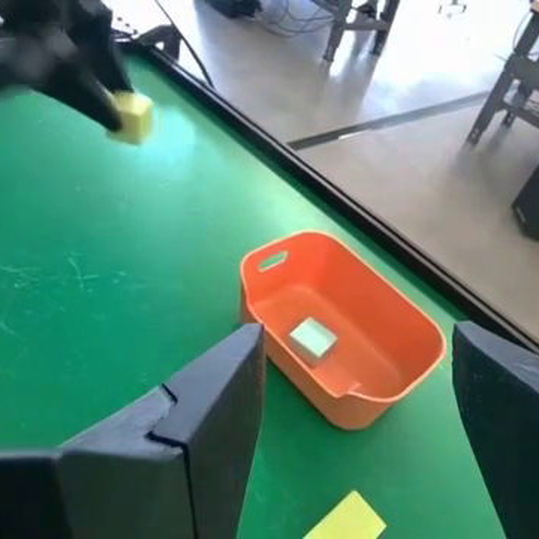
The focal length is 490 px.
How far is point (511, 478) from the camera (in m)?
0.081
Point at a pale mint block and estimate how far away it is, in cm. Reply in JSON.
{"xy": [312, 337], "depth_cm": 38.8}
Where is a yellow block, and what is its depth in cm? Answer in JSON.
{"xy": [132, 104], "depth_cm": 39.2}
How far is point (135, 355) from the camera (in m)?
0.352
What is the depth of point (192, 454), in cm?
6.3
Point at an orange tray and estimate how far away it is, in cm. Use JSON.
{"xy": [307, 279], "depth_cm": 43.5}
